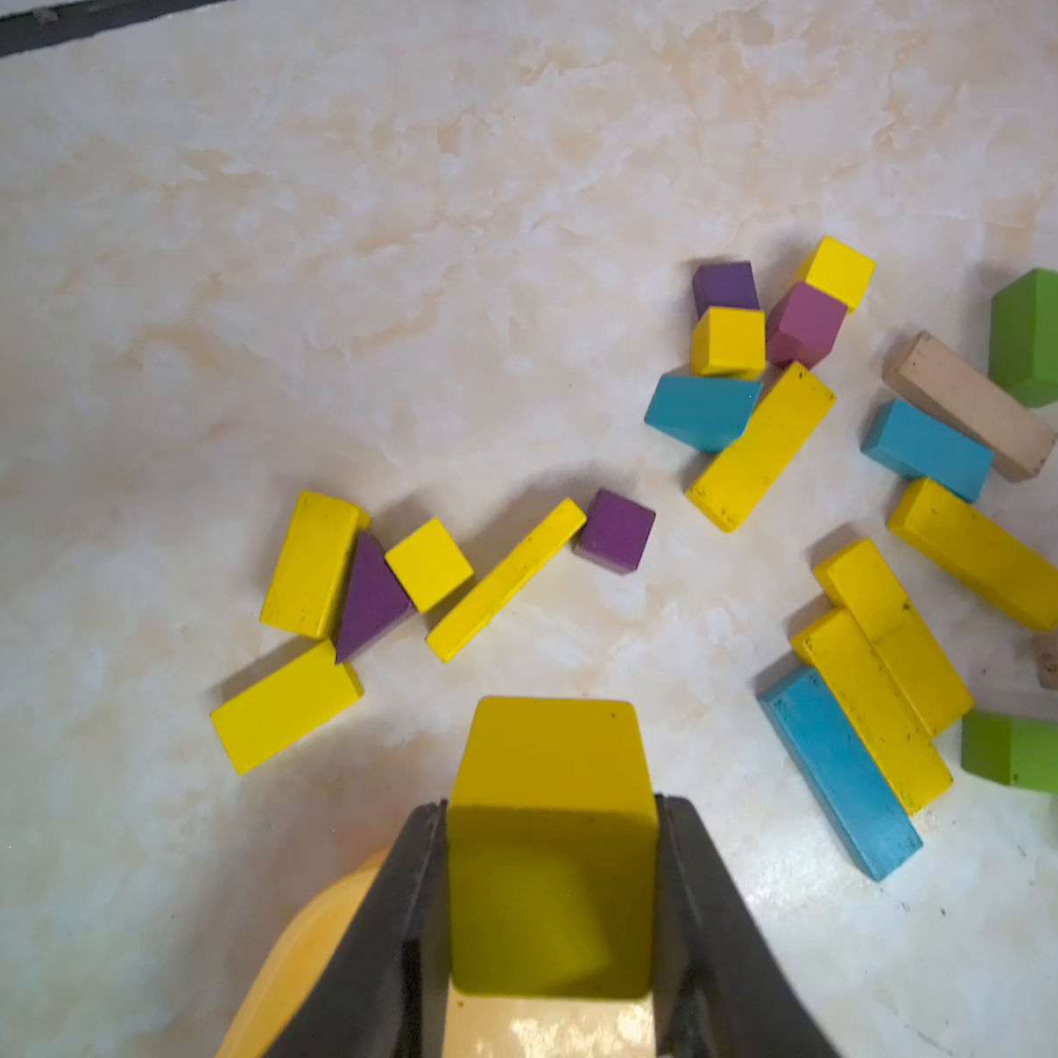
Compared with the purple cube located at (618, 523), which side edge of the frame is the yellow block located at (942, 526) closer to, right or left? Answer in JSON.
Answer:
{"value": "right"}
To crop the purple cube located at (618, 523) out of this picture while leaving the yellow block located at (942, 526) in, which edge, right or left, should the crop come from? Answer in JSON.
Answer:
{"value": "left"}
